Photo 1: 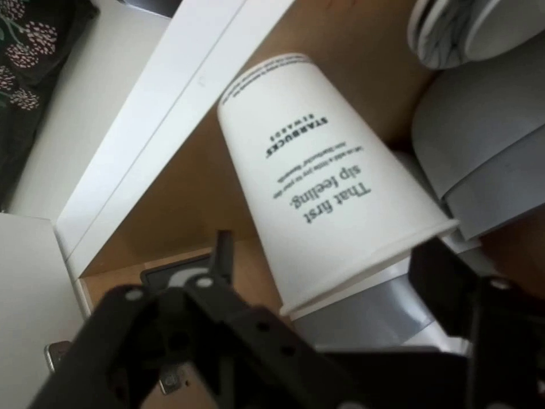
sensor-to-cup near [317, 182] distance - 15.1 centimetres
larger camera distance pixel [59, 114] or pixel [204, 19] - pixel [59, 114]
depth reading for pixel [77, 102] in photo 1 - 101.9 centimetres
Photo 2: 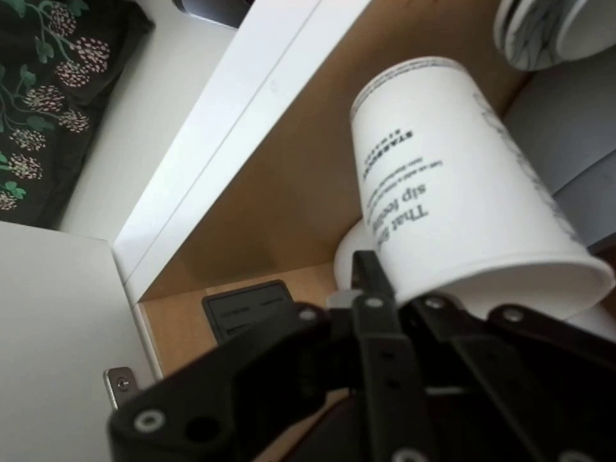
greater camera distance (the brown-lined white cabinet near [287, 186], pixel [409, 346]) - the brown-lined white cabinet near [287, 186]
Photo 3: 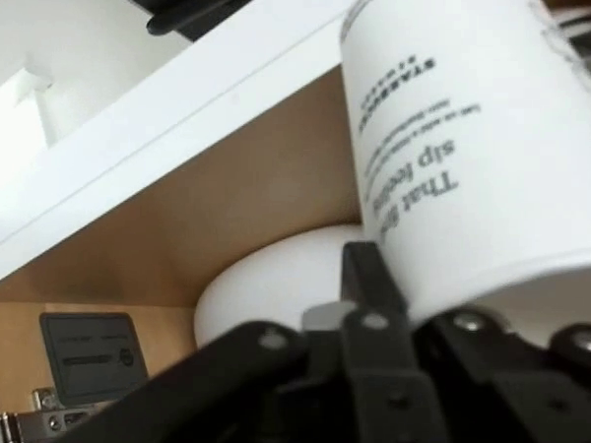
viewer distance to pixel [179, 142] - 32.6 centimetres
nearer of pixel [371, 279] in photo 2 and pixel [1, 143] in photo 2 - pixel [371, 279] in photo 2
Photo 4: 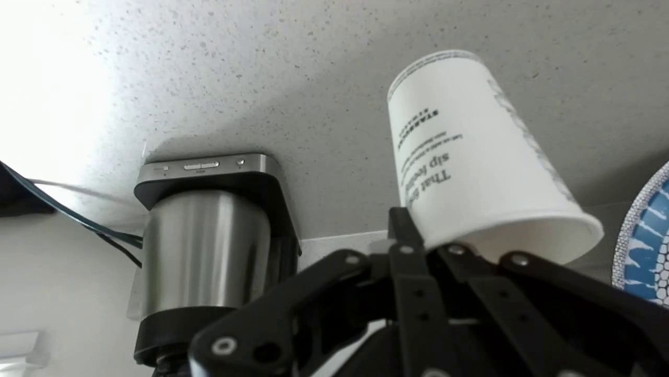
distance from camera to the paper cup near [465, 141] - 15.0 centimetres
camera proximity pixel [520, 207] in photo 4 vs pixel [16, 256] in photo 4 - pixel [520, 207] in photo 4
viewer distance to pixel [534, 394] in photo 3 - 10.1 centimetres
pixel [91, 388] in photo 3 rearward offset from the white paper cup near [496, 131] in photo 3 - 28.3 centimetres
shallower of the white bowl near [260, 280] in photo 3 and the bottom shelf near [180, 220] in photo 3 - the bottom shelf
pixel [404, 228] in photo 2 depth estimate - 14.7 centimetres
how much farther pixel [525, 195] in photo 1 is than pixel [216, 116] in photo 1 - 3.2 centimetres
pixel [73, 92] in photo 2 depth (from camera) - 100.6 centimetres
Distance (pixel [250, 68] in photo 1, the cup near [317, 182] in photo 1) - 5.9 centimetres
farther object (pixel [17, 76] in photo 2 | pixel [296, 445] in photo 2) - pixel [17, 76] in photo 2
